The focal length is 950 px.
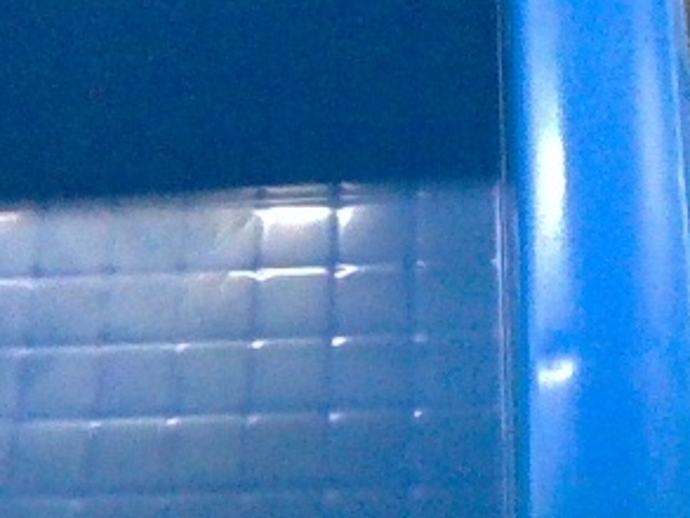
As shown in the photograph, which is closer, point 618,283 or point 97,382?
point 618,283

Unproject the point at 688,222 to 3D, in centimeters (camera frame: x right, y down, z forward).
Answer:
(3.0, -0.3, 8.1)

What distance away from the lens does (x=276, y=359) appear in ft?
0.831

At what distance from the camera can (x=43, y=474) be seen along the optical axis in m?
0.253

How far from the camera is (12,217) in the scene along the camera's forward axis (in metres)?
0.288

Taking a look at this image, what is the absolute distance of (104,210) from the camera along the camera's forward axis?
283 mm

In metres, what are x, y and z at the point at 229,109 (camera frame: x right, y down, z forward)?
(-0.030, -0.040, 0.276)

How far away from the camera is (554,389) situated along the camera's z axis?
7.6 cm

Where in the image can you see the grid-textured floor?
[107,415]

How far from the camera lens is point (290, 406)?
0.247 metres

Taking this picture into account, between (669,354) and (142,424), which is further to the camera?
(142,424)

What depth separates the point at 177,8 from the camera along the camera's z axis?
0.904ft

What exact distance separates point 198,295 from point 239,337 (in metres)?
0.018

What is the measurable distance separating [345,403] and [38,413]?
8.2cm

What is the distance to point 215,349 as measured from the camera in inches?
10.18

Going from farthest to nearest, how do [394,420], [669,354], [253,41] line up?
[253,41], [394,420], [669,354]

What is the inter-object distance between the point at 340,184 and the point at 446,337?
0.176 ft

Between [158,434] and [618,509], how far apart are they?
19.5 centimetres
